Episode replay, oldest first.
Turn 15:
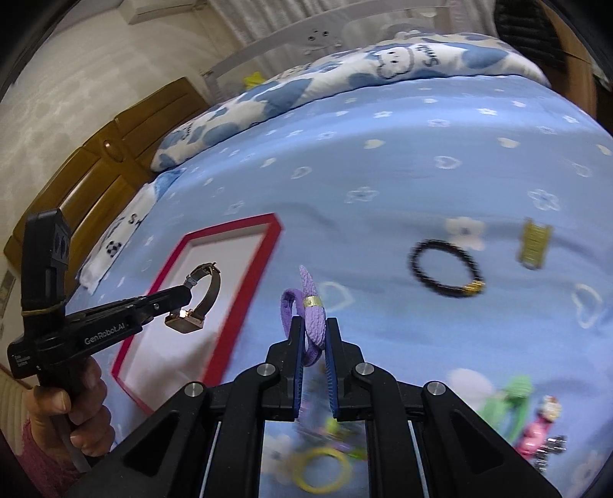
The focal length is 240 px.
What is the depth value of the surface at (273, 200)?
It's 38.1 centimetres away.
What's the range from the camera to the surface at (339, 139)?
Looks like 43.7 centimetres.
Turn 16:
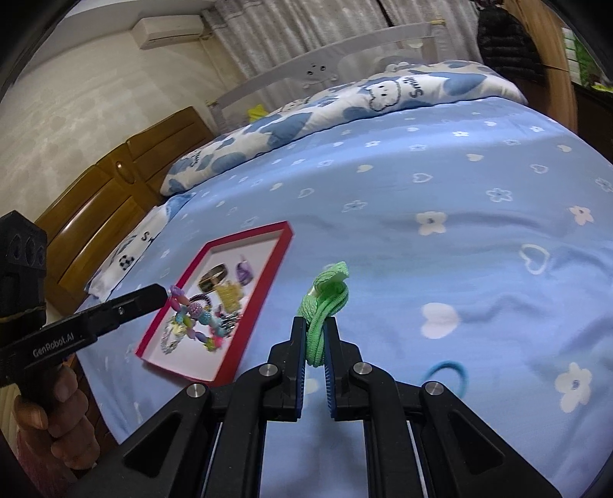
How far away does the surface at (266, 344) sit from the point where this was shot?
25.0 centimetres, roughly.
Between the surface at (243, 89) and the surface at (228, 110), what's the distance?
I'd say 23.4 centimetres.
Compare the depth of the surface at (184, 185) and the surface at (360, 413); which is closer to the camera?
I'd say the surface at (360, 413).
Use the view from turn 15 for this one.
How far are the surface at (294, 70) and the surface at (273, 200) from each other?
approx 110.3 centimetres
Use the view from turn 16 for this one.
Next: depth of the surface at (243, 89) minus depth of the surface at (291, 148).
My estimate is 50.9 centimetres.
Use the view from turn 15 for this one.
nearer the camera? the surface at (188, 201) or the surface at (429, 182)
Going with the surface at (429, 182).
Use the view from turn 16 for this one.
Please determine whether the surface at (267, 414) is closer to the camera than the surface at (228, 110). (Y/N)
Y
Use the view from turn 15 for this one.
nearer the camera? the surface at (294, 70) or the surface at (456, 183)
Going with the surface at (456, 183).
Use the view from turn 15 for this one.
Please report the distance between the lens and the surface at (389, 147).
34.8 centimetres, roughly.
